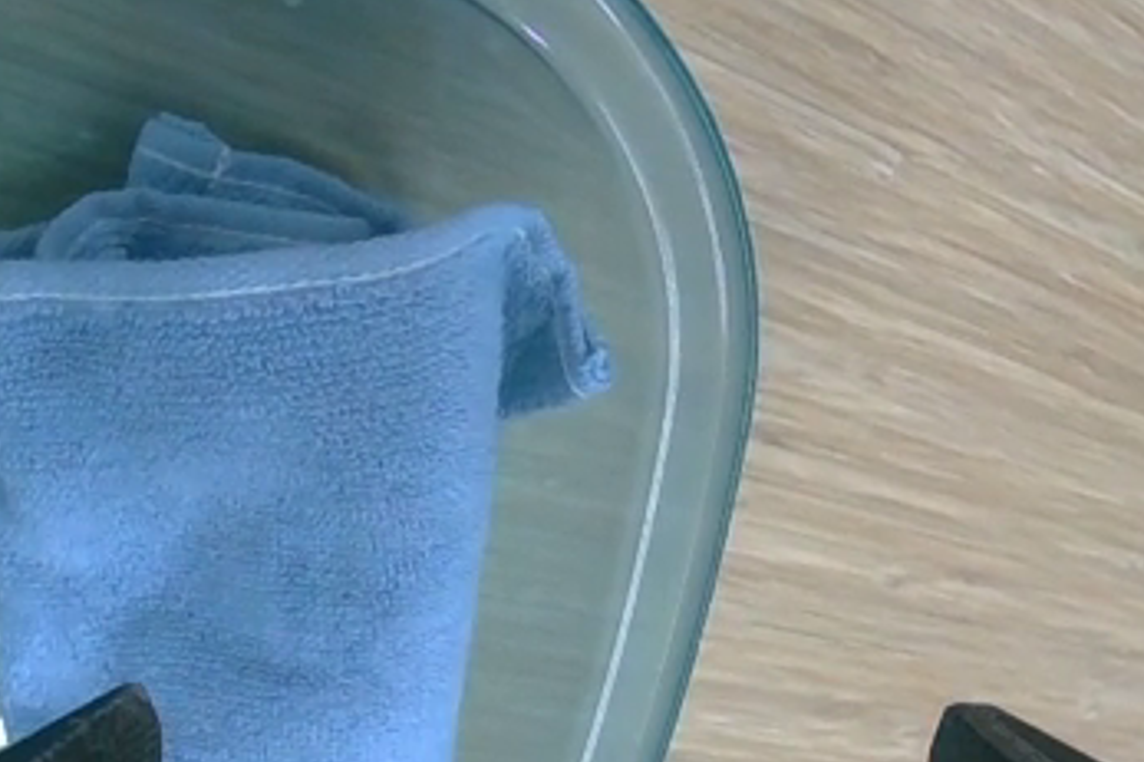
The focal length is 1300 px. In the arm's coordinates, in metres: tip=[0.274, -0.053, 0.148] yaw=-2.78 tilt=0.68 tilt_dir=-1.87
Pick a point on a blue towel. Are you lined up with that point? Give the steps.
Blue towel: at (235, 384)
Spot straight below the gripper: (360, 528)
Error right in the picture: about -0.017 m
Error up in the picture: about 0.026 m
Picture right, in the arm's axes = (cos(yaw), sin(yaw)) = (cos(-2.78), sin(-2.78)) = (-0.935, -0.354)
Picture up, in the arm's axes = (-sin(yaw), cos(yaw)) = (0.354, -0.935)
Move = error right * picture right + error up * picture up = -0.017 * (-0.935, -0.354) + 0.026 * (0.354, -0.935) = (0.025, -0.018) m
Target = tip + move = (0.274, -0.053) + (0.025, -0.018) = (0.299, -0.071) m
Length of the move = sqrt(0.025^2 + (-0.018)^2) = 0.031 m
Lined up (within 0.02 m)? 0.031 >= 0.02, so no
